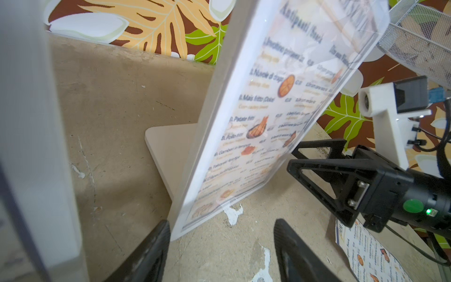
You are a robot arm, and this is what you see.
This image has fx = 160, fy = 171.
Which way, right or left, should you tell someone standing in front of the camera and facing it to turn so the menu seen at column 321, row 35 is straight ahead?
left
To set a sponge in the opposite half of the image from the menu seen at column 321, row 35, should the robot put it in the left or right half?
left
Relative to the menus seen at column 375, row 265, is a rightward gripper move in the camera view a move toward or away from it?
toward
